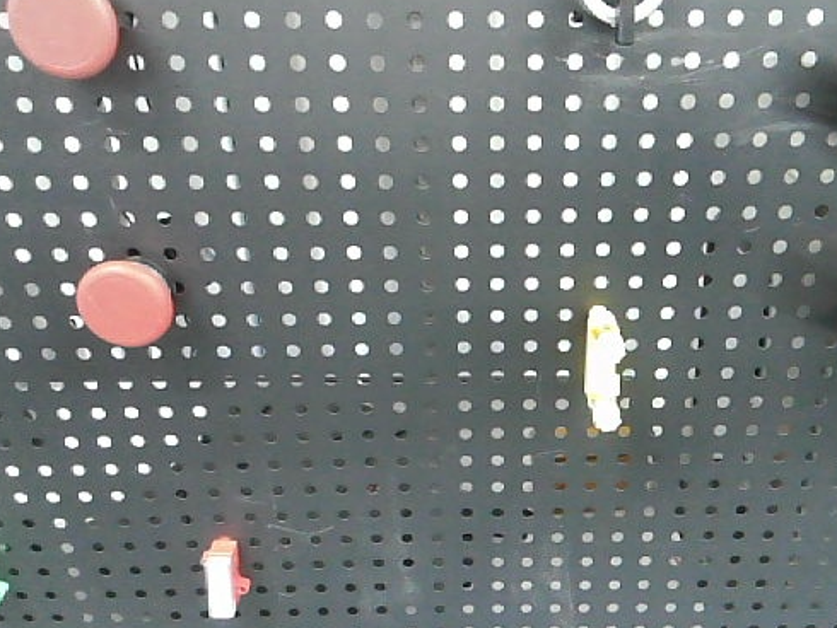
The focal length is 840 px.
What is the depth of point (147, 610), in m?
0.458
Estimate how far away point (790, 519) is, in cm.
44.1
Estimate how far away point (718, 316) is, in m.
0.390
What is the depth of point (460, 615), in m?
0.463
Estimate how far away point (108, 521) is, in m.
0.431
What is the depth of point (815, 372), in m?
0.407
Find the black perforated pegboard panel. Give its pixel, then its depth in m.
(356, 377), 0.399 m
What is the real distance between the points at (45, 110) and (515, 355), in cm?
22.3
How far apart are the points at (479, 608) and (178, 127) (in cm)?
28.4
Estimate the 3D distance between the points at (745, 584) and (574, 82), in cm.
28.0
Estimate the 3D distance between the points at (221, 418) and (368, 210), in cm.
12.8
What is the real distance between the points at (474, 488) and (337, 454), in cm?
7.1
